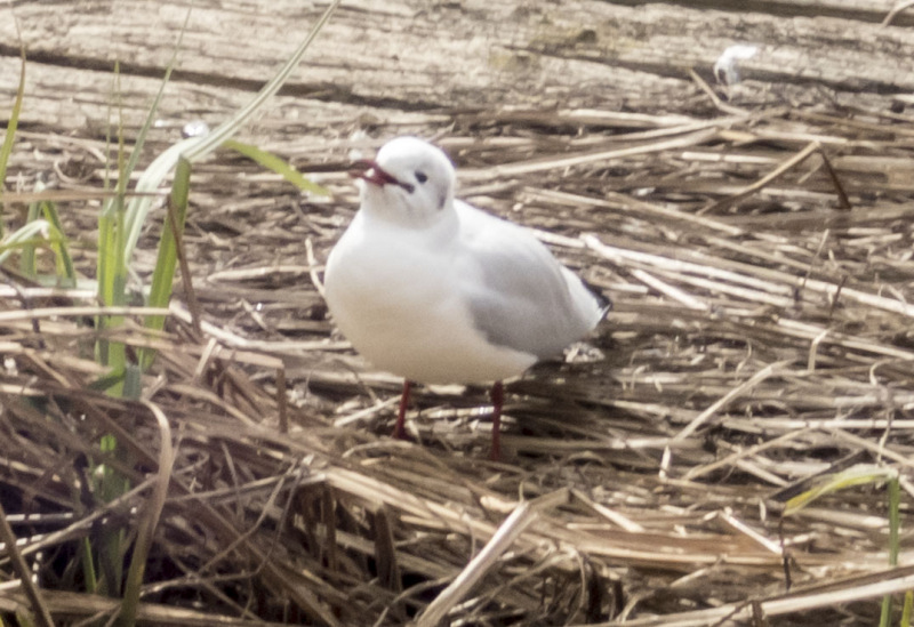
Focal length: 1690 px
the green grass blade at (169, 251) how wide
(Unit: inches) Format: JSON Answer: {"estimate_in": 0.4}
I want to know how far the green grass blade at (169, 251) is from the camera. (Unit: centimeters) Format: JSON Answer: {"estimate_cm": 107.3}
